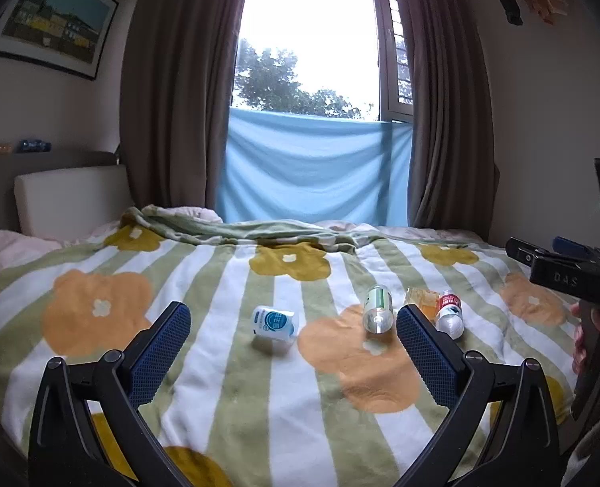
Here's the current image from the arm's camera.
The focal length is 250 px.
How long would a straight line from the flowered blanket at pixel x=279, y=409 to the blue cloth at pixel x=315, y=170 be?
116.9 cm.
What's the depth to the blue cloth at pixel x=315, y=170?
127.1 cm.
How far off is the flowered blanket at pixel x=279, y=409 from whoever took this picture?
29.0 cm.
the blue label at pixel x=274, y=324 or pixel x=89, y=196 nearer to camera
The blue label at pixel x=274, y=324.
